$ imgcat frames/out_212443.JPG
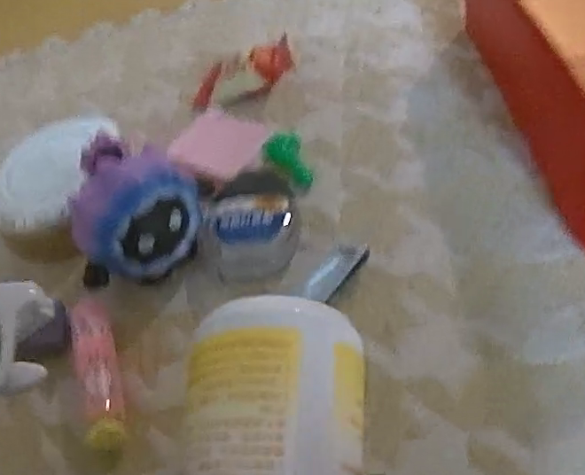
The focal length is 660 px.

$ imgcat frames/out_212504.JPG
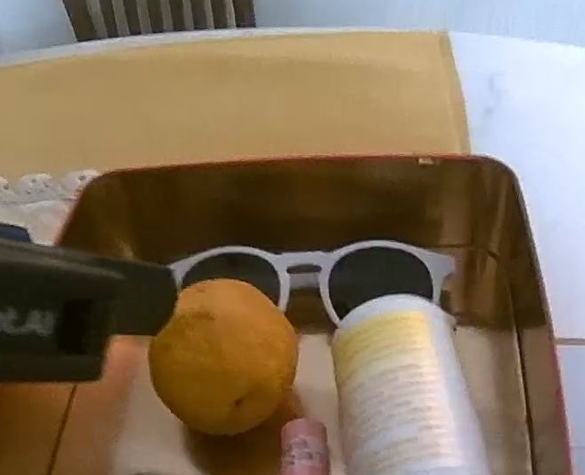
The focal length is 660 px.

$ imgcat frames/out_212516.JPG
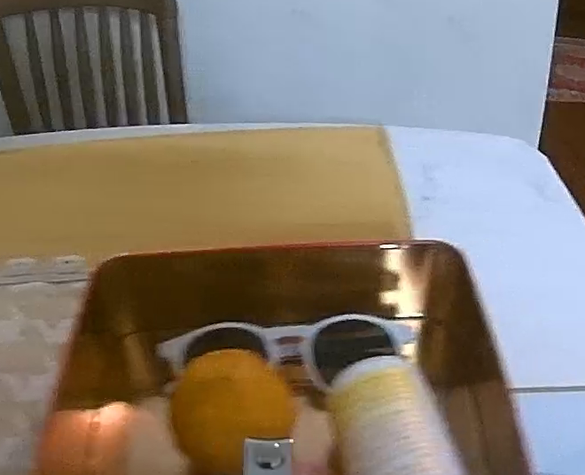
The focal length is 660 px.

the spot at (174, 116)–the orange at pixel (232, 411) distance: 0.89 metres
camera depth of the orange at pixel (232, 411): 0.25 metres
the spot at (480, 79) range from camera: 1.23 metres
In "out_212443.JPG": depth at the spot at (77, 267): 0.29 metres
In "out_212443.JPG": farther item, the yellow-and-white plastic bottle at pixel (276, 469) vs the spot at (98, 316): the spot at (98, 316)
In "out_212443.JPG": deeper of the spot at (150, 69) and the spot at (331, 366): the spot at (150, 69)
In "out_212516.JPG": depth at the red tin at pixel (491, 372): 0.26 metres
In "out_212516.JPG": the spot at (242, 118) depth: 1.28 metres
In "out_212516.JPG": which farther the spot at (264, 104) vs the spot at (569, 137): the spot at (569, 137)
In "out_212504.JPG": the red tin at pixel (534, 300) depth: 0.21 metres
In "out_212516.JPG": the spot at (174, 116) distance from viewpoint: 1.08 metres
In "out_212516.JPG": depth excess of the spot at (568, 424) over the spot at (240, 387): 0.05 metres
